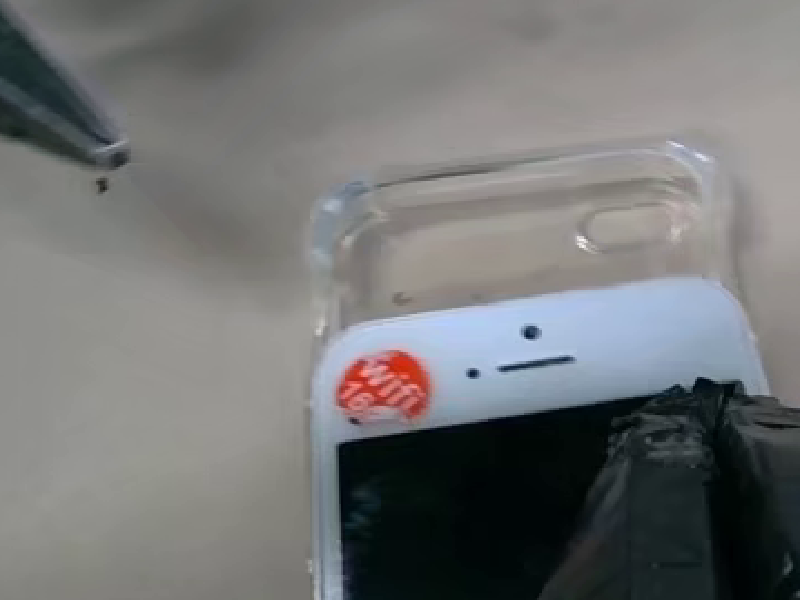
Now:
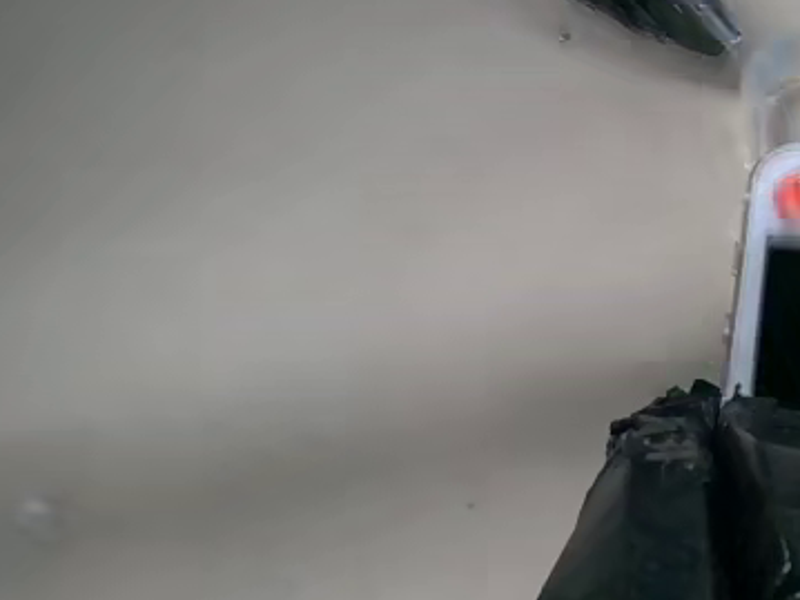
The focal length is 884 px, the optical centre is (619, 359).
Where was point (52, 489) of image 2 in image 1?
out of view
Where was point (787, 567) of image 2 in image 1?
on the gripper
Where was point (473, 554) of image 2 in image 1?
out of view
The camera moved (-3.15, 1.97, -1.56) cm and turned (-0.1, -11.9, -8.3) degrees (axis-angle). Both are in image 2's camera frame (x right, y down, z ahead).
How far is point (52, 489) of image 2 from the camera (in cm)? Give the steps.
In image 1: out of view, so can't triangulate
Depth by eye ~ 13.5 cm
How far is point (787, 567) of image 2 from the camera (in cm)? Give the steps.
In image 1: it moves with the camera, so can't triangulate
Depth by eye ~ 6.3 cm
